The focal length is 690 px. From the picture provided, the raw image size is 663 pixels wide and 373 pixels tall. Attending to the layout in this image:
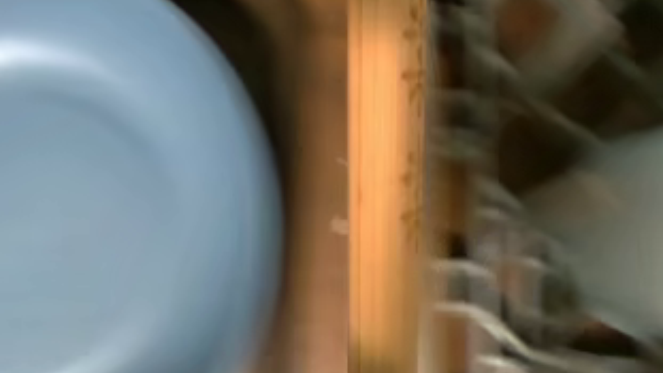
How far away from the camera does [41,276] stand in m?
0.273

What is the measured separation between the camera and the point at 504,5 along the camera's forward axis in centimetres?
28.6

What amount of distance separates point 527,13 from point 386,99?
239mm

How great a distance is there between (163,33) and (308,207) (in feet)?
0.284

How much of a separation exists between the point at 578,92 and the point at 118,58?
18.5 centimetres

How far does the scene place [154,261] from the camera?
274 millimetres

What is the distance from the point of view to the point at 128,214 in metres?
0.277

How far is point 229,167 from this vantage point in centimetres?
25.1

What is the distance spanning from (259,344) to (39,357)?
0.084m

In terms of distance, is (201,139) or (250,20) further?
(250,20)

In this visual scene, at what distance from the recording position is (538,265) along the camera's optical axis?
26.1 centimetres

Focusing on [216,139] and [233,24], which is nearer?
[216,139]

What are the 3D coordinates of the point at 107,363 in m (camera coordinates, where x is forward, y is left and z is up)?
(0.267, 0.085, -0.068)

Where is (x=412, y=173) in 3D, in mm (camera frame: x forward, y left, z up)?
(72, -8, 1)

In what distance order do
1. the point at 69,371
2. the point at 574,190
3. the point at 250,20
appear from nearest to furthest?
the point at 574,190 < the point at 69,371 < the point at 250,20

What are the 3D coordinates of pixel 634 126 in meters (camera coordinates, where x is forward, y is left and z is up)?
(0.275, -0.123, 0.024)

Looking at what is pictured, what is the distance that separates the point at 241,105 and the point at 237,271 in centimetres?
5.7

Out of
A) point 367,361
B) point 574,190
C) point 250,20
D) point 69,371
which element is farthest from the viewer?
point 250,20

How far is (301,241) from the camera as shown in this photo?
0.911 ft

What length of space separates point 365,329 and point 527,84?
0.226 meters

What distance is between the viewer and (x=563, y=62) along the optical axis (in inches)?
11.13

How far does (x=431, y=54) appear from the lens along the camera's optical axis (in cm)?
27.9

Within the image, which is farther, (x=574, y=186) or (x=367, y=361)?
(x=574, y=186)
